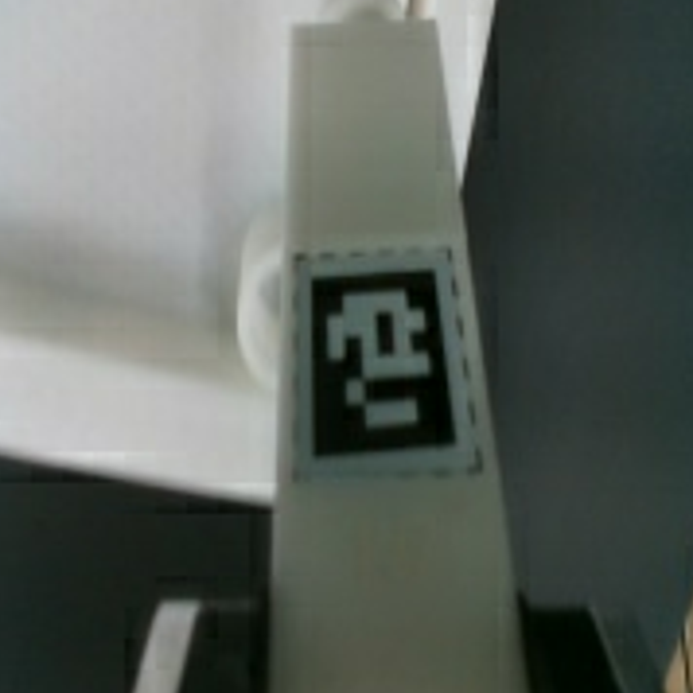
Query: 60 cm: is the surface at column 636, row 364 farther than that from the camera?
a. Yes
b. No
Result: b.
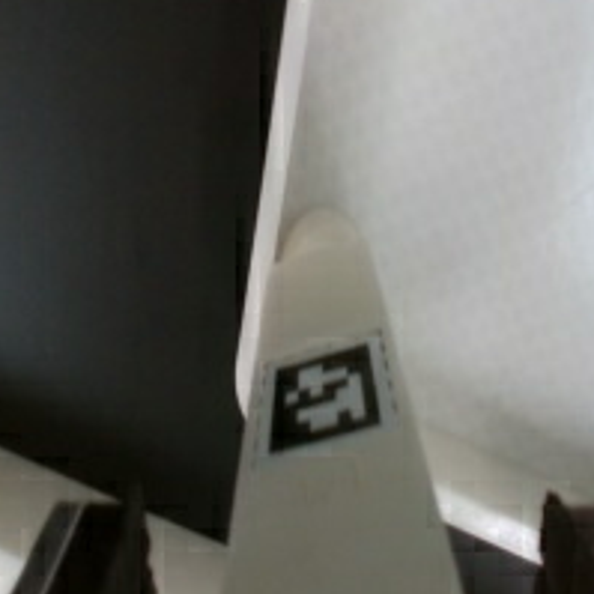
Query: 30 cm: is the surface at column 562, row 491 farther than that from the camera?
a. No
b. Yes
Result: a.
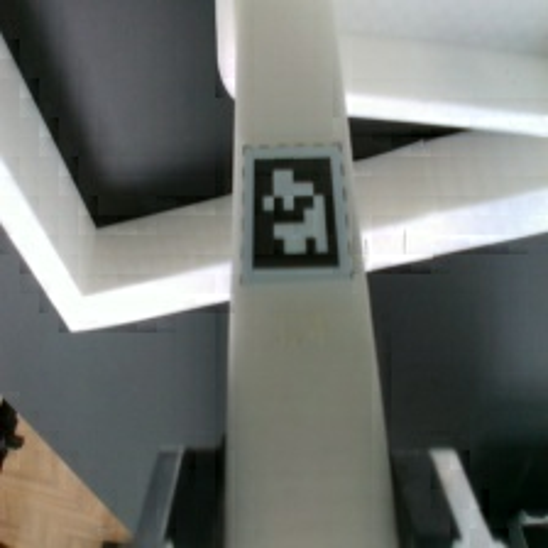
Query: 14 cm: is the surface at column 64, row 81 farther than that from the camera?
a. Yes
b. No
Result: a.
